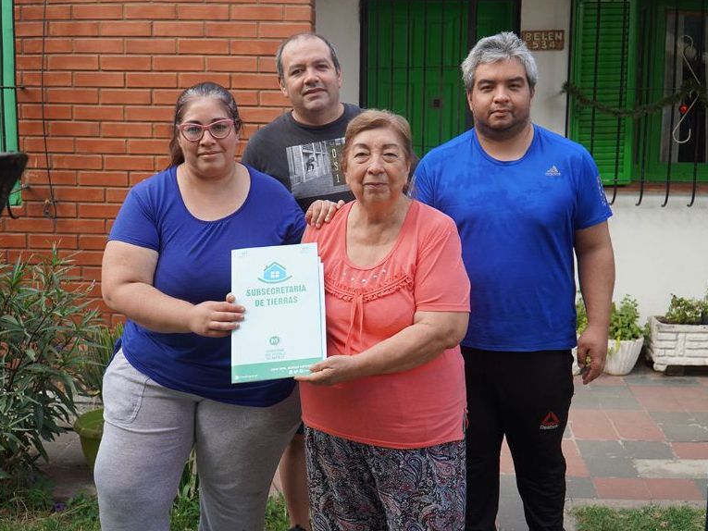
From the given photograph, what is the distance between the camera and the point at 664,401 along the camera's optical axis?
5731 millimetres

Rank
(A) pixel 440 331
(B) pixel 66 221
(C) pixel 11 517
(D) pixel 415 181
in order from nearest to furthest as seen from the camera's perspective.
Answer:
(A) pixel 440 331
(D) pixel 415 181
(C) pixel 11 517
(B) pixel 66 221

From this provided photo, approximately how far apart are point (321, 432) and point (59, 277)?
1992 mm

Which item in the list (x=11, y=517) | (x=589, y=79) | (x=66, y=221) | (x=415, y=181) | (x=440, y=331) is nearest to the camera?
(x=440, y=331)

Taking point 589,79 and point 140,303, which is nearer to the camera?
point 140,303

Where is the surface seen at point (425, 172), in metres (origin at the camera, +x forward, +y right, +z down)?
(2.96, 0.24, -0.32)

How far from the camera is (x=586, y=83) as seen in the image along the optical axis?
628 cm

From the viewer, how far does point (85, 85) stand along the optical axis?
5.10 meters

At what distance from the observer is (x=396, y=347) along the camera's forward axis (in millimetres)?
2414

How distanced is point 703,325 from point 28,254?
4.54 meters

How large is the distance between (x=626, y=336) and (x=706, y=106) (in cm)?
173

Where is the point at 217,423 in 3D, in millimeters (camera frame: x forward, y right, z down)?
(2748, -429, 498)

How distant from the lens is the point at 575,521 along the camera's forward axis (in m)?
3.94

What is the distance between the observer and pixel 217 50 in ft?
16.4

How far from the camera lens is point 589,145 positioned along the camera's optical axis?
6.31 m

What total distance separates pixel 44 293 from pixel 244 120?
162cm

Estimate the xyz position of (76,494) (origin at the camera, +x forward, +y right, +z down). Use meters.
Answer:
(4.17, -1.33, 1.10)

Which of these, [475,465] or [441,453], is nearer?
[441,453]

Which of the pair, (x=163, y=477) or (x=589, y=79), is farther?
(x=589, y=79)

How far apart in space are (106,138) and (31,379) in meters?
1.79

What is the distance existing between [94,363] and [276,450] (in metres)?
1.44

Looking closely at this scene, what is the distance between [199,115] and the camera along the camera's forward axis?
2.64 meters

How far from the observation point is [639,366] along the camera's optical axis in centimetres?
647
